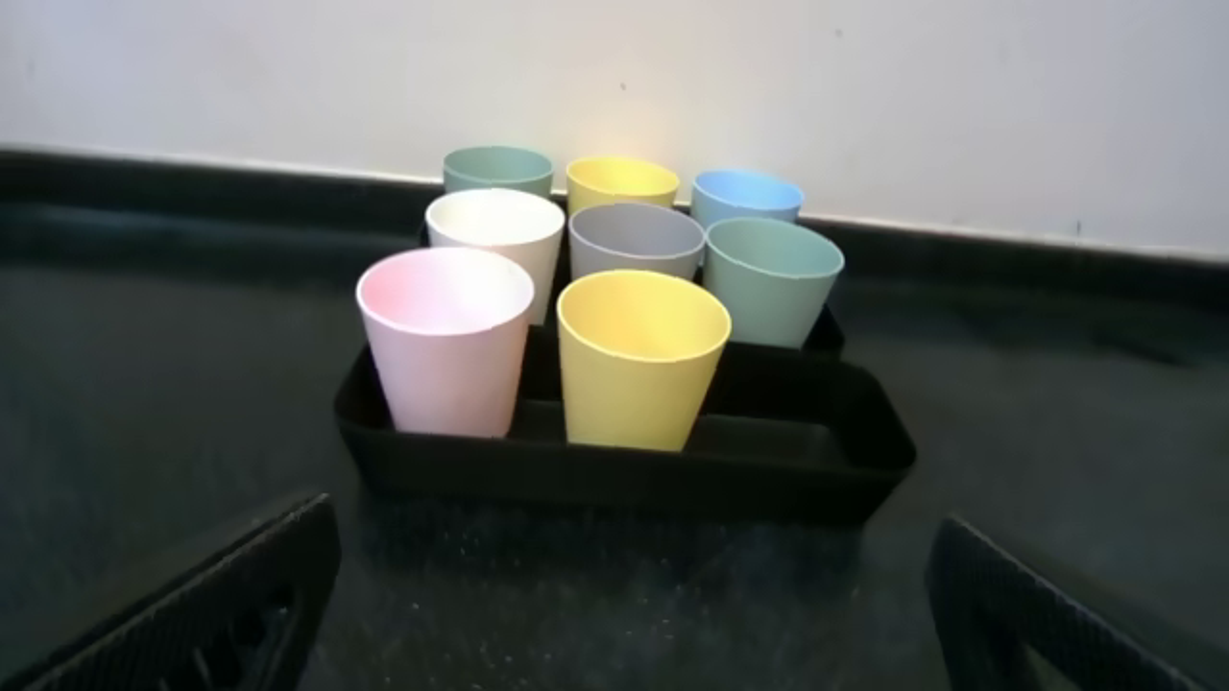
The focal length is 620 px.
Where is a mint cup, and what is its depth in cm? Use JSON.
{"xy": [765, 242], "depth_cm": 37.3}
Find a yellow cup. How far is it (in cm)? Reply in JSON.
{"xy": [642, 319], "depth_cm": 29.8}
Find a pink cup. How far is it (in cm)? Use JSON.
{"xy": [446, 298], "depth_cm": 30.4}
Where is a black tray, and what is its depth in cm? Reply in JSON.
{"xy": [834, 432], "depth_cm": 34.7}
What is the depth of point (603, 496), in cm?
28.2
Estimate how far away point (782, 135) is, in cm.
46.0
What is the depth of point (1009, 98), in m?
0.446
